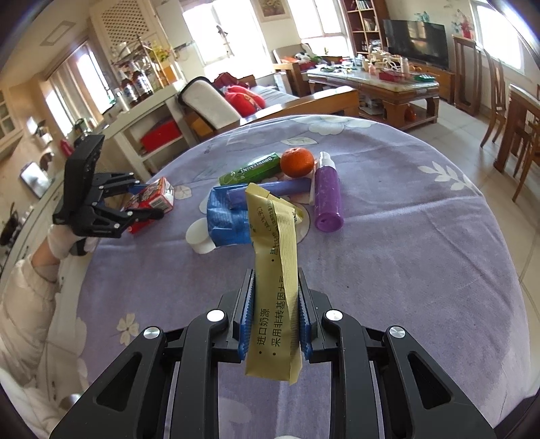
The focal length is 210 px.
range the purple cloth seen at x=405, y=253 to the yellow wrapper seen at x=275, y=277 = 10.8 centimeters
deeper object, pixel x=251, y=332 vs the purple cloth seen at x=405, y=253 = the purple cloth seen at x=405, y=253
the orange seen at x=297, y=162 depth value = 22.3 centimeters
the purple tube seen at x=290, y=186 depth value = 21.8 centimeters
